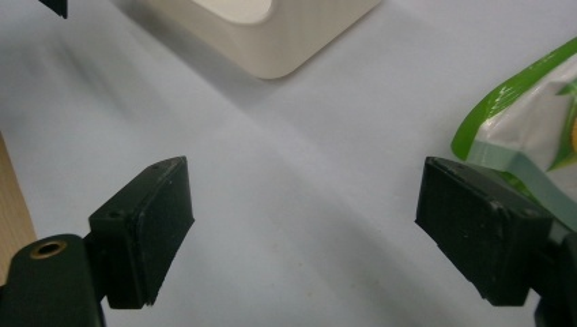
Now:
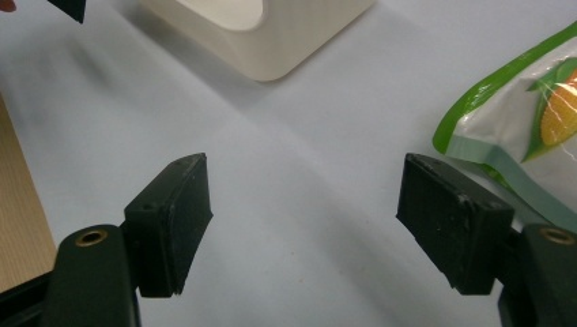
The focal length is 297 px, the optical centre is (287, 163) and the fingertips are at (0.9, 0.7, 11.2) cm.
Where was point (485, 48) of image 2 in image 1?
[499, 49]
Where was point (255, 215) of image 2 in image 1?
[253, 221]
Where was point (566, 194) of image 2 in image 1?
out of view
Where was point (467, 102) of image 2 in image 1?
[488, 106]
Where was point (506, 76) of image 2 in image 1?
[530, 79]
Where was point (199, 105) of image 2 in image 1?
[198, 103]
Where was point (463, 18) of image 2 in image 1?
[475, 17]
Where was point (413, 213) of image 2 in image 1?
[435, 219]
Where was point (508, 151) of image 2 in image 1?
[532, 159]
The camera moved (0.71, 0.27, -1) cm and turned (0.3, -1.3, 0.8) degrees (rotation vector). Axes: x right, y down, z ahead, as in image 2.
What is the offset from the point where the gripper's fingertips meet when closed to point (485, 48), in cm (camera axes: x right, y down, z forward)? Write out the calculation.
Same point in image 1: (499, 49)
Lens distortion: small
Corrected for the turn = (499, 49) rotated by (-0.3, 1.3, -0.8) degrees = (507, 46)
Shift in x = 507 - 485 = 22 px
Pixels from centre = 507 - 287 = 220 px
Depth = (focal length × move right - pixels from centre × move ahead) / shift = (297 × 0.71 - 220 × (-1)) / 22 = (210.87 - (-220)) / 22 = 430.87 / 22 = 19.6 cm
Right of the camera ≈ 13.2 cm
Down from the camera ≈ -7.7 cm
Offset = (right, down, depth) - fingertips = (13.2, -7.7, 19.6) - (0.9, 0.7, 11.2) = (12.3, -8.4, 8.4) cm
Is that point where the fingertips would close? no
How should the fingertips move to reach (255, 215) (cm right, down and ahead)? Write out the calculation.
Same point in image 1: (253, 221)
Lens distortion: small
Corrected for the turn = (253, 221) rotated by (-0.3, 1.3, -0.8) degrees = (261, 223)
Shift in y = 223 - 215 = 8 px, too small to triangulate
Depth ≈ 15.7 cm
Right of the camera = (x - centre x) × depth / focal length = (255 - 287) × 15.7 / 297 = -1.7 cm
Down from the camera = (y - centre y) × depth / focal length = (215 - 163) × 15.7 / 297 = 2.7 cm
Offset = (right, down, depth) - fingertips = (-1.7, 2.7, 15.7) - (0.9, 0.7, 11.2) = (-2.6, 2.0, 4.5) cm
Is that point where the fingertips would close? no
